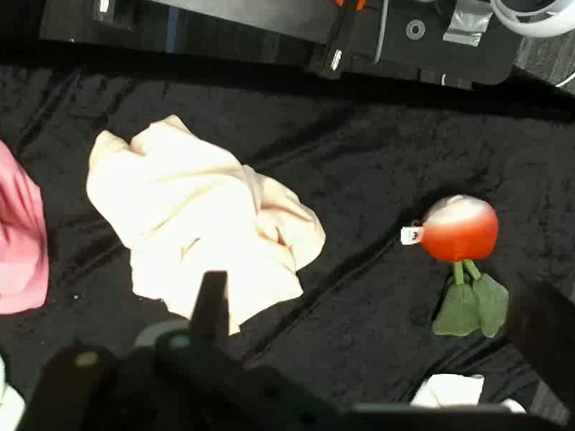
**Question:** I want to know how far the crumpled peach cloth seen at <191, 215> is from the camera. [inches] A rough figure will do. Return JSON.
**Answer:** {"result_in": 21}

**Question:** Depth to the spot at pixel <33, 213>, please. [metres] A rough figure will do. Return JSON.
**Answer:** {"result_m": 0.57}

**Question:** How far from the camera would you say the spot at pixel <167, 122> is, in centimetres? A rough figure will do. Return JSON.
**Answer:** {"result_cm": 55}

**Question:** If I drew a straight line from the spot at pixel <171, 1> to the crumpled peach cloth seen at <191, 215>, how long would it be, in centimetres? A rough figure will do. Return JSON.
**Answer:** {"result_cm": 21}

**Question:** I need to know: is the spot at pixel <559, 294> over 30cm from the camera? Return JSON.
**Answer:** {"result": false}

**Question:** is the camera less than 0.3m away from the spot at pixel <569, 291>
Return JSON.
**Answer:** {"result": false}

